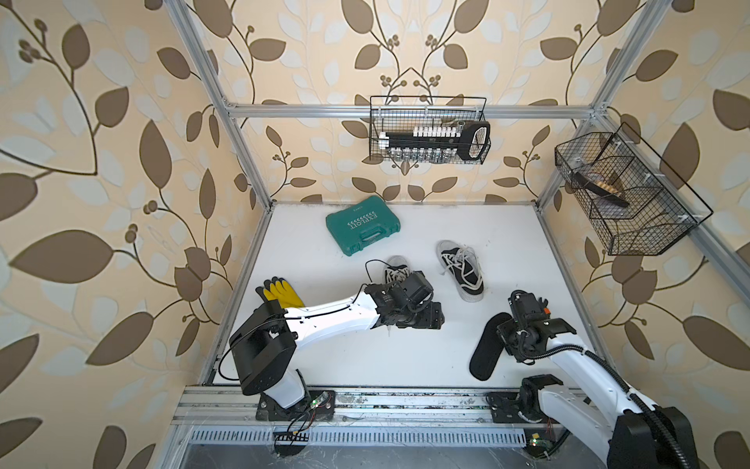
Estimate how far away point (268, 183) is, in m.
1.199
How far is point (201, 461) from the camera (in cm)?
69.0
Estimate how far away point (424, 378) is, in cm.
79.6
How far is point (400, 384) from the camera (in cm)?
79.2
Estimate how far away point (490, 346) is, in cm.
85.2
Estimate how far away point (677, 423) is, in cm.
40.5
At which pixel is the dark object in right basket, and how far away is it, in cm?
(577, 179), 78.3 cm
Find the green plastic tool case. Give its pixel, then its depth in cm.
(359, 225), 108.9 cm
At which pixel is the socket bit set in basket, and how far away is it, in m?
(470, 140), 0.850 m
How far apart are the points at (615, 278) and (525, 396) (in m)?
0.492
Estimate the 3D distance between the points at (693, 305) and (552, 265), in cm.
41.2
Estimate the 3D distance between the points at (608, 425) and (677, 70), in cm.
82.2
